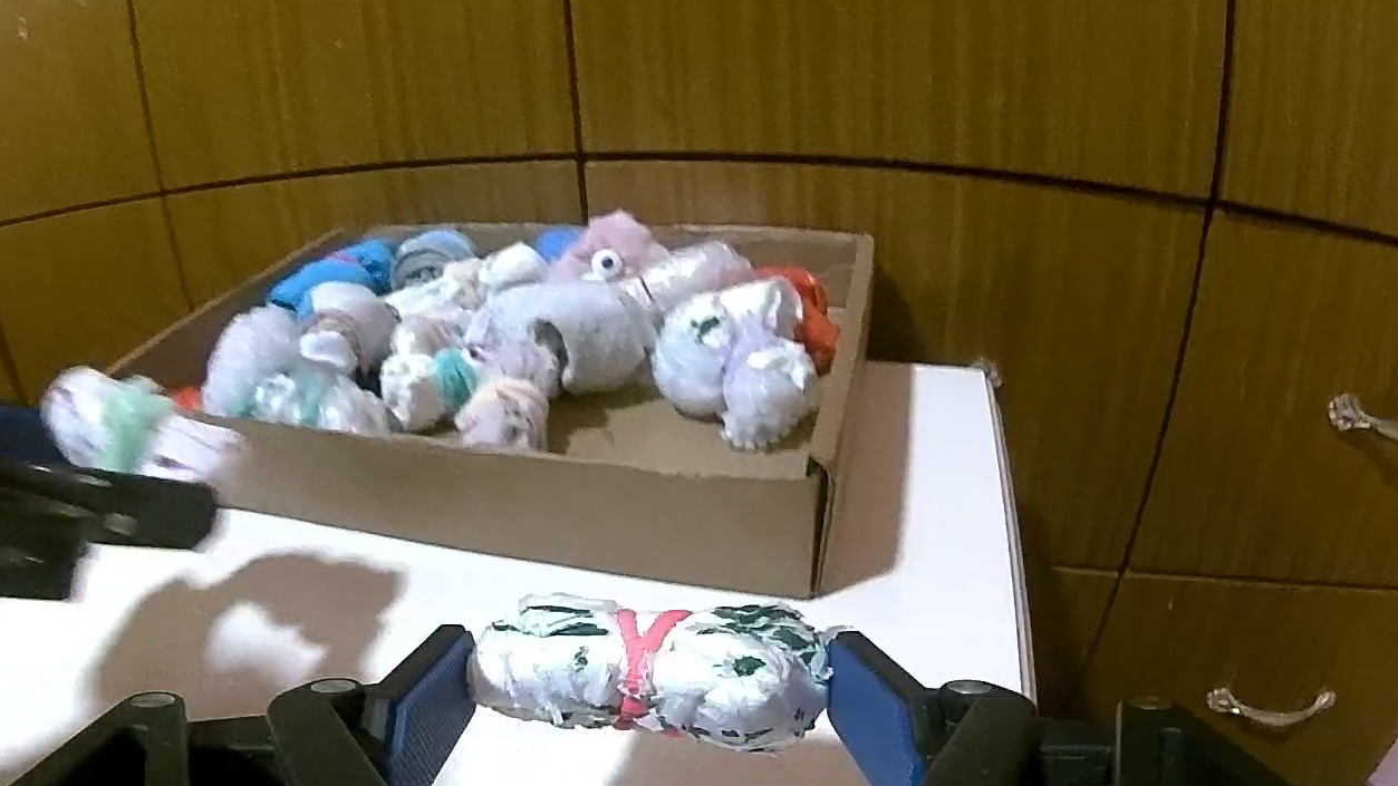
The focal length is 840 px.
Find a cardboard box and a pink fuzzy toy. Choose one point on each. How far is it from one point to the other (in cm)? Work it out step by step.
Cardboard box: pixel (637, 487), depth ≈ 22.4 cm
Pink fuzzy toy: pixel (613, 245), depth ≈ 38.8 cm
Offset in the image plane ≈ 10.8 cm
Depth offset = 38.8 - 22.4 = 16.4 cm
Straight-line distance = √(offset in the image plane² + depth offset²) = √(10.8² + 16.4²) = 19.6 cm
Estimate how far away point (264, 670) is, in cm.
22.2
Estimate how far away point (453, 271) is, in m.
0.390
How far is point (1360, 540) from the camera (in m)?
0.362
